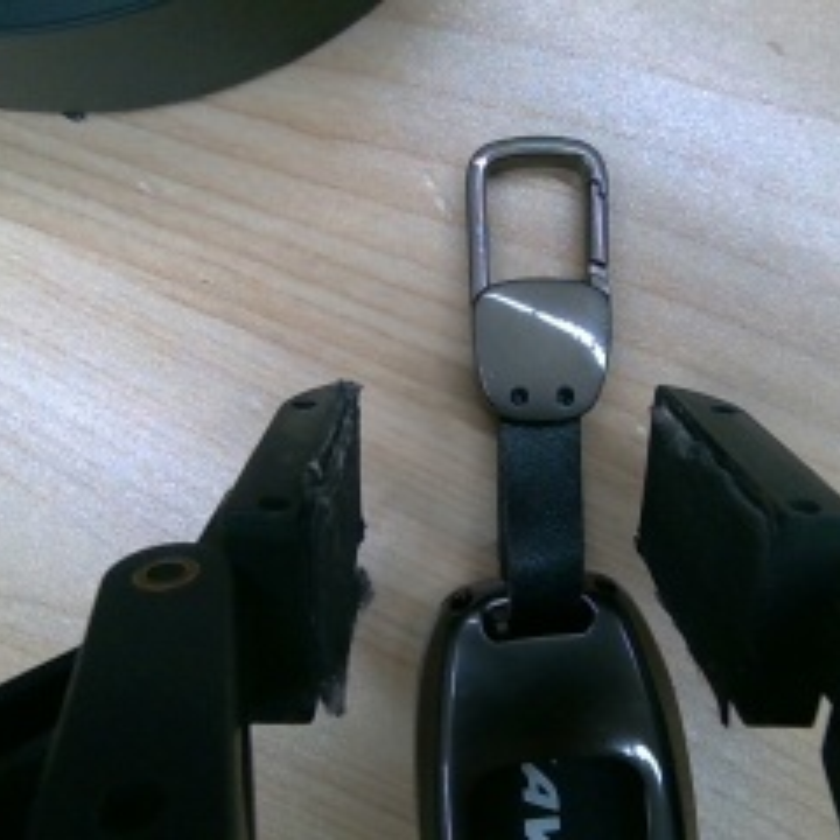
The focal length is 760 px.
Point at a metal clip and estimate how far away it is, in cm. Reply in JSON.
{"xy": [540, 316], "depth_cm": 9.8}
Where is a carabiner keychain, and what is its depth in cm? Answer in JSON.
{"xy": [551, 726], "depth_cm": 8.3}
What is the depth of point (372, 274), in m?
0.120
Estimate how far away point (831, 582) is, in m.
0.070
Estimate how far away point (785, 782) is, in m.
0.126
